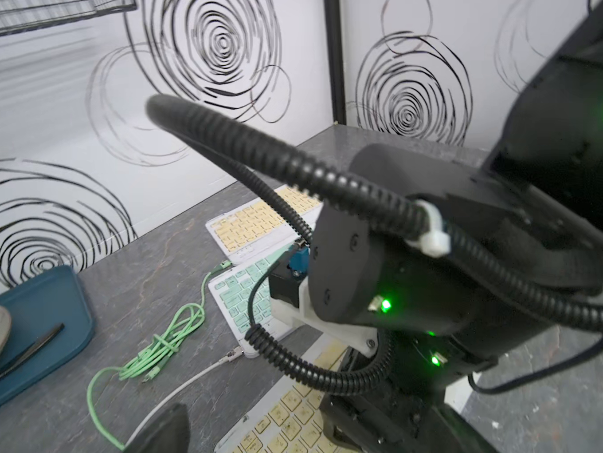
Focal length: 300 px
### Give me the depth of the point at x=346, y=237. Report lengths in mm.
116 millimeters

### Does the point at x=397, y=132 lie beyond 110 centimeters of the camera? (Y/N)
N

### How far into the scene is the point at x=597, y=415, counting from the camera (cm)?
23.5 centimeters

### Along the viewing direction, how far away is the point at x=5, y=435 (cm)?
31.4 centimeters

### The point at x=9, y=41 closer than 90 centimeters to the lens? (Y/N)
Y

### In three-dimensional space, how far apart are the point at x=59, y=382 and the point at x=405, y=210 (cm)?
45.3 centimeters

